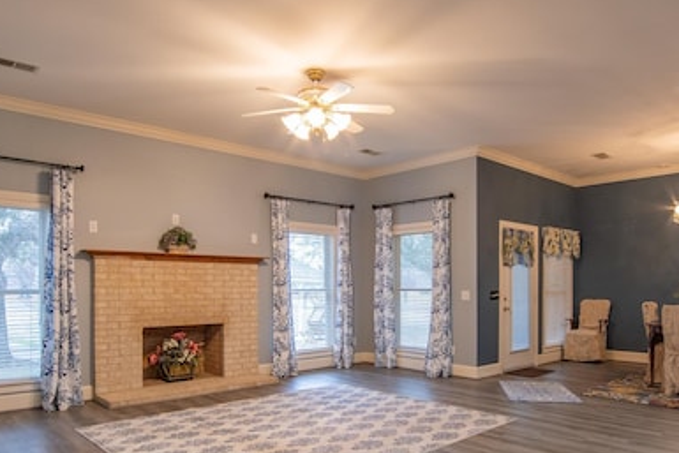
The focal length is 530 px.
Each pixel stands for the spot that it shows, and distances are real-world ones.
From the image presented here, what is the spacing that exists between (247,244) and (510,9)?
4.50 m

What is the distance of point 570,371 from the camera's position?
718 cm

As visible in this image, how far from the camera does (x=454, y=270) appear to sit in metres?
7.08

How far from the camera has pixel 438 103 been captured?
5.31 m

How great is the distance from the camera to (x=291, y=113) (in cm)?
477

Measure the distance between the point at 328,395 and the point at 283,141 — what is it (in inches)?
125

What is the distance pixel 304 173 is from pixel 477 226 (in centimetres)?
257

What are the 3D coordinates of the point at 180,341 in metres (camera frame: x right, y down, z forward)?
(-1.87, 1.38, 6.28)

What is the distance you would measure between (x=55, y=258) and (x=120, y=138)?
1.53 metres

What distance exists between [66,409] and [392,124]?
4.49 m

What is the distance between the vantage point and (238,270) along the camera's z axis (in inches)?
265

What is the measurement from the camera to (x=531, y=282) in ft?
25.7

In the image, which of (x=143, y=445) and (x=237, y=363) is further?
(x=237, y=363)

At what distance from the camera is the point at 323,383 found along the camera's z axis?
21.1ft

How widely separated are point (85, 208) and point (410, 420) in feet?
13.2

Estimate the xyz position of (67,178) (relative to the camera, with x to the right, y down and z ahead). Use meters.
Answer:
(-2.74, -0.46, 5.61)

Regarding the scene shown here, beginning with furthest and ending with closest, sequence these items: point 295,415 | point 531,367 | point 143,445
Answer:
point 531,367
point 295,415
point 143,445

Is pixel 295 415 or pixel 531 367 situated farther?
pixel 531 367

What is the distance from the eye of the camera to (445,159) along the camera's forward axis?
7.28 meters

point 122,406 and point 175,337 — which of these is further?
point 175,337

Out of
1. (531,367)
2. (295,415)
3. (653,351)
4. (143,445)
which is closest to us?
(143,445)

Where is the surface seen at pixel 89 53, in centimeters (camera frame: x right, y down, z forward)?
(-194, -132, 439)

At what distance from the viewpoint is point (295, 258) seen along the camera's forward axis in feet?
24.8
